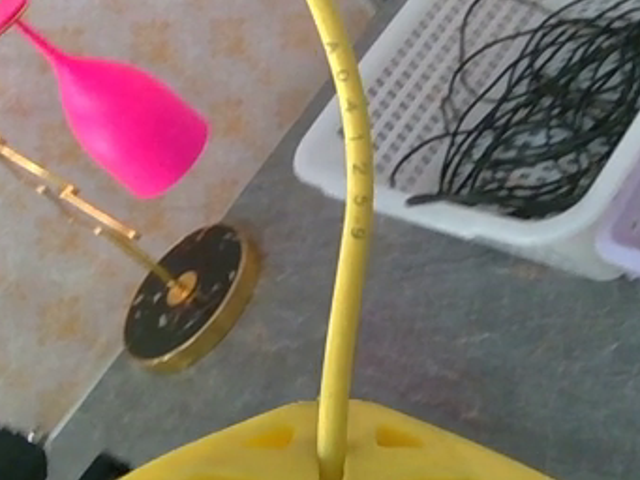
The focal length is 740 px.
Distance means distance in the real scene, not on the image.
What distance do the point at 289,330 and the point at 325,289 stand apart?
0.04 metres

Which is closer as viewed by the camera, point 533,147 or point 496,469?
point 496,469

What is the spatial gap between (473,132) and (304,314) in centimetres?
19.7

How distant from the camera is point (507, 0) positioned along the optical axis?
1.975 feet

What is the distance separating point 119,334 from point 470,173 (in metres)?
0.46

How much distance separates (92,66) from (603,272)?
0.37m

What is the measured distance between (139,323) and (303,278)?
0.18m

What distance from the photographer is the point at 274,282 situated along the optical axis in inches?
25.59

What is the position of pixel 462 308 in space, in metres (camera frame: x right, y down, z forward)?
(0.096, 0.045, 0.498)

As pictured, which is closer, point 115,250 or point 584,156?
point 584,156

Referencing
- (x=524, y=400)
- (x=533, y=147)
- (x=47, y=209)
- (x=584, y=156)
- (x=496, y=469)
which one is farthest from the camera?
(x=47, y=209)

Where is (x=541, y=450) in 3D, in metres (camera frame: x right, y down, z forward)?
(0.120, 0.113, 0.406)

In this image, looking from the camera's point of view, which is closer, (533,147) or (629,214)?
(629,214)

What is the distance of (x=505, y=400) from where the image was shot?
0.44 metres

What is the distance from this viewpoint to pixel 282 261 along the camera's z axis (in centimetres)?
66.1

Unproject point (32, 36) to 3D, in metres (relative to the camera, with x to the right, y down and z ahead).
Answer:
(-0.197, -0.140, 0.495)

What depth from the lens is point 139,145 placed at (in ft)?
1.76

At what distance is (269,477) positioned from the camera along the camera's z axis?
0.243 feet

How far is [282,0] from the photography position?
853mm

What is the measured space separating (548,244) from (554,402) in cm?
11.3

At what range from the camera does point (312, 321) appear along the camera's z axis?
58.8cm

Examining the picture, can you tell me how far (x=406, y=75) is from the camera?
570 mm

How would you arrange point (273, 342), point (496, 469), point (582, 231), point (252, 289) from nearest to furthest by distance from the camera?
point (496, 469) < point (582, 231) < point (273, 342) < point (252, 289)
